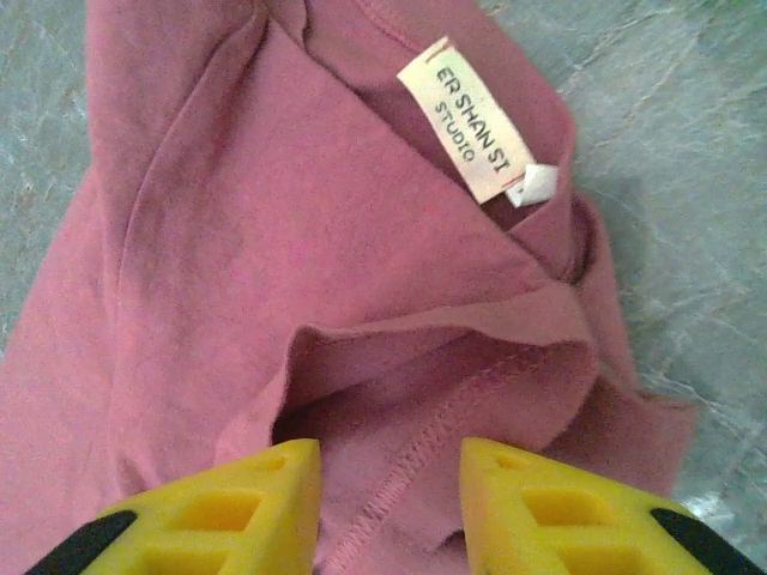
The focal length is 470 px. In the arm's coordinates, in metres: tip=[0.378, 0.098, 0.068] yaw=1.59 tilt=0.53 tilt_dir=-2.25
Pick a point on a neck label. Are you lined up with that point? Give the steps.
Neck label: pixel (470, 120)
Where the gripper would land: (415, 431)
Error right in the image ≈ 0.004 m
Error up in the image ≈ 0.073 m
Image right, in the arm's axes = (cos(yaw), sin(yaw)) = (cos(1.59), sin(1.59)) = (-0.019, 1.000)
Image up, in the arm's axes = (-sin(yaw), cos(yaw)) = (-1.000, -0.019)
Move = error right × image right + error up × image up = 0.004 × (-0.019, 1.000) + 0.073 × (-1.000, -0.019) = (-0.073, 0.003) m
New position = tip + move = (0.378, 0.098) + (-0.073, 0.003) = (0.305, 0.101) m
Length of the move = √((-0.073)² + 0.003²) = 0.073 m
Lined up (within 0.02 m)? 0.073 ≥ 0.02, so no
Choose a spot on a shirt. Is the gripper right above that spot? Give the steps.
Shirt: pixel (241, 240)
Where the gripper would land: (415, 431)
Error right in the image ≈ -0.068 m
Error up in the image ≈ 0.042 m
Image right, in the arm's axes = (cos(yaw), sin(yaw)) = (cos(1.59), sin(1.59)) = (-0.019, 1.000)
Image up, in the arm's axes = (-sin(yaw), cos(yaw)) = (-1.000, -0.019)
Move = error right × image right + error up × image up = -0.068 × (-0.019, 1.000) + 0.042 × (-1.000, -0.019) = (-0.041, -0.069) m
New position = tip + move = (0.378, 0.098) + (-0.041, -0.069) = (0.337, 0.029) m
Length of the move = √((-0.041)² + (-0.069)²) = 0.080 m
Lined up (within 0.02 m)? 0.080 ≥ 0.02, so no
